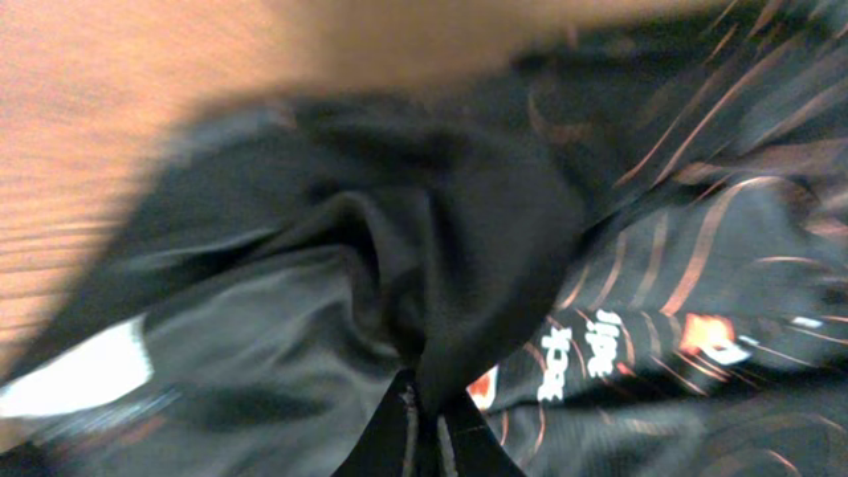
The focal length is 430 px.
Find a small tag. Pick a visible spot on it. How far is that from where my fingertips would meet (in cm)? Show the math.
Where the fingertips would meet: at (423, 391), depth ≈ 9.5 cm
Small tag: at (101, 369), depth ≈ 16.0 cm
Ahead = object depth − fingertip depth = 16.0 − 9.5 = 6.5 cm
Right of the fingertips ≈ -12.2 cm
Down from the fingertips ≈ 1.5 cm
Straight-line distance = √(ahead² + right² + down²) = √(6.5² + (-12.2)² + 1.5²) = 13.9 cm
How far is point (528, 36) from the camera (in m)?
0.130
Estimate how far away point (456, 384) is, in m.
0.082
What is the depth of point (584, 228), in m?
0.137
